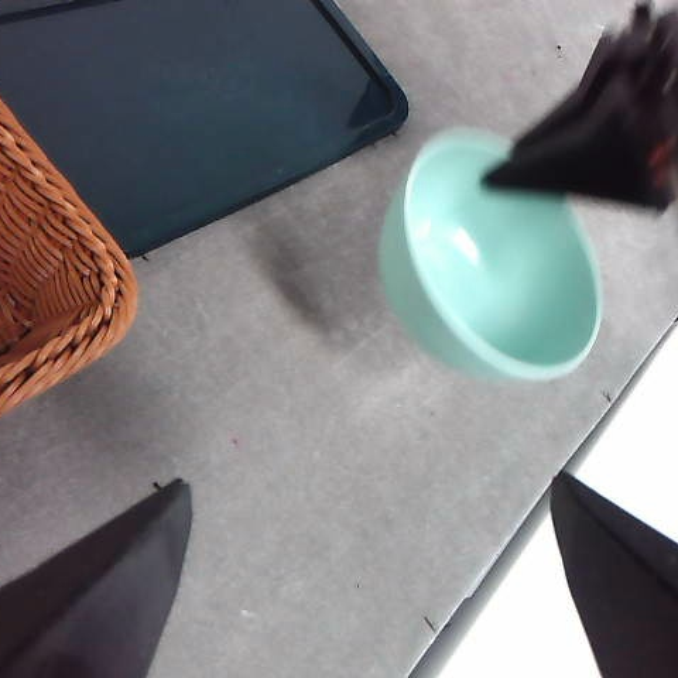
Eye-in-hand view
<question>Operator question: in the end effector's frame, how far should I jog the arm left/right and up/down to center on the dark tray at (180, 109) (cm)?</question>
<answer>left by 11.8 centimetres, up by 6.5 centimetres</answer>
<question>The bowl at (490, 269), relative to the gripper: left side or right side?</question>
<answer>right</answer>
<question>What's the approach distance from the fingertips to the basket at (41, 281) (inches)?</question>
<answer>6.8 inches</answer>
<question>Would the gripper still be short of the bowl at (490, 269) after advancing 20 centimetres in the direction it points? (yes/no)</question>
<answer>yes</answer>
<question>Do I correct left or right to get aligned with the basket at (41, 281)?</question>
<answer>left</answer>
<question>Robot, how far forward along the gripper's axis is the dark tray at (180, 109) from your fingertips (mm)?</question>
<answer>309 millimetres</answer>
